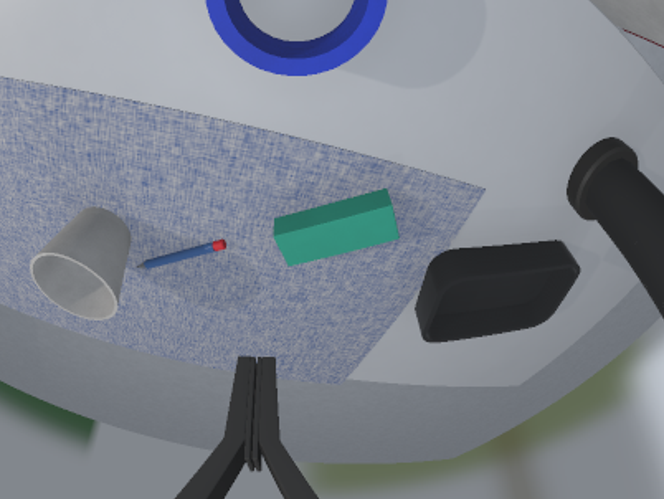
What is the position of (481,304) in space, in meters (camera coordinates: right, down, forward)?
(0.184, 0.072, 0.427)

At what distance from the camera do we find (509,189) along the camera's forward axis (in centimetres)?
31.1

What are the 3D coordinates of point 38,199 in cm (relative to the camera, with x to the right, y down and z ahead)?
(-28.8, -3.8, 27.7)

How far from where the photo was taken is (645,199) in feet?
0.762

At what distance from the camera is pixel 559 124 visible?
26.6 centimetres

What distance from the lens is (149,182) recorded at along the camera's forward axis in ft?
0.905

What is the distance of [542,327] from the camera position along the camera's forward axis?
0.506 metres

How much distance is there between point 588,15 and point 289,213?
12.03 inches

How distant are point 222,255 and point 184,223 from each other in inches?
1.94

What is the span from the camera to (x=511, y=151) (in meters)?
0.282

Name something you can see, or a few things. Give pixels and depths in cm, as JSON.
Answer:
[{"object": "cup", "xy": [96, 251], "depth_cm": 25.3}, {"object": "block", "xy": [336, 228], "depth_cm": 29.2}, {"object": "tray", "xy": [494, 296], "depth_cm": 41.8}, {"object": "pen", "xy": [184, 255], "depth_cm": 32.4}]

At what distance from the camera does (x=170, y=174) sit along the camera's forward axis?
27.2cm

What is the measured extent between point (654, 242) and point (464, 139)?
0.606 ft

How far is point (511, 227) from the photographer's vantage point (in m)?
0.345
